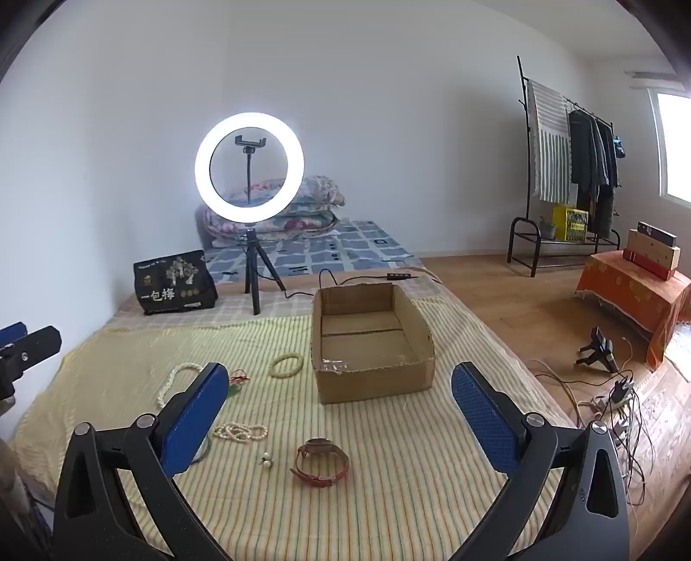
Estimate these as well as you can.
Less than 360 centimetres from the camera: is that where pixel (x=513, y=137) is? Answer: Yes.
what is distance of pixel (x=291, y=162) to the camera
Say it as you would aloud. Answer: Fifty-two centimetres.
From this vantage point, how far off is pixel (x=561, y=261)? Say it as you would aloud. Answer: One hundred seventy-two centimetres.
